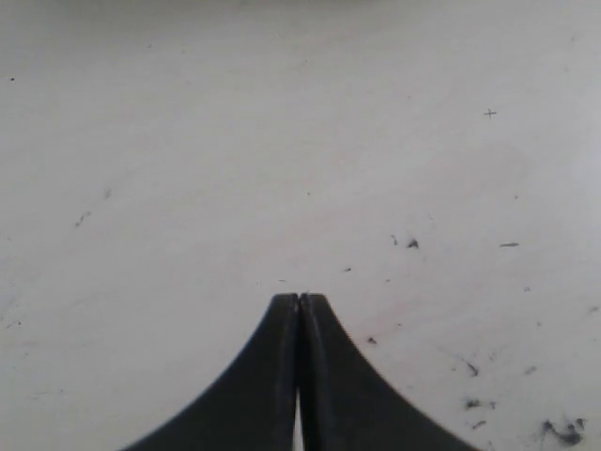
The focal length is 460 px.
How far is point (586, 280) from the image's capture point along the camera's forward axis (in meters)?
0.332

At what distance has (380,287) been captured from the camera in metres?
0.327

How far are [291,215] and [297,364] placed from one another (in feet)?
0.806

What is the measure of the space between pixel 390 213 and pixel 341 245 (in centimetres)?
4.5

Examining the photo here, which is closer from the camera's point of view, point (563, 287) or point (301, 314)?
point (301, 314)

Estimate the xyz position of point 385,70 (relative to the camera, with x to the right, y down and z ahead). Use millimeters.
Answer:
(72, -111, 385)

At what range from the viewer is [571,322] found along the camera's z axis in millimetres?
323

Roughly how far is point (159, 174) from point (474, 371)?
0.861 ft

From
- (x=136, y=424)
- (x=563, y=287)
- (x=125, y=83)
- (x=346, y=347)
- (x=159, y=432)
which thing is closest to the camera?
(x=159, y=432)

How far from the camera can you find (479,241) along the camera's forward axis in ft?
1.114

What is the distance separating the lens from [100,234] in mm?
333

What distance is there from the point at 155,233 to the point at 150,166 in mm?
53

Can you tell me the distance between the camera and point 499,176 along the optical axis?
1.171 feet

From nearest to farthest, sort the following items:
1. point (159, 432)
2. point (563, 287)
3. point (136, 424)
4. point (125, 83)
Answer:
point (159, 432)
point (136, 424)
point (563, 287)
point (125, 83)

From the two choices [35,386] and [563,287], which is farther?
[563,287]

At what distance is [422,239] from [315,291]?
8.7 cm

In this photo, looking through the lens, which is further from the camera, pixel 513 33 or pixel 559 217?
pixel 513 33

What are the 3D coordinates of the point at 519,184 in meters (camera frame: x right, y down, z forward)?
(0.168, -0.015, 0.355)

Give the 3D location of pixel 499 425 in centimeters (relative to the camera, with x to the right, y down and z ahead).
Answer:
(12.9, 14.2, 30.0)

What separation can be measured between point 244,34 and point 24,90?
180mm

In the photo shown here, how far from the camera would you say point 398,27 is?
399 millimetres

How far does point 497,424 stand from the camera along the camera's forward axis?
0.986 feet

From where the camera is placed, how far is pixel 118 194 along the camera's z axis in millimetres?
343
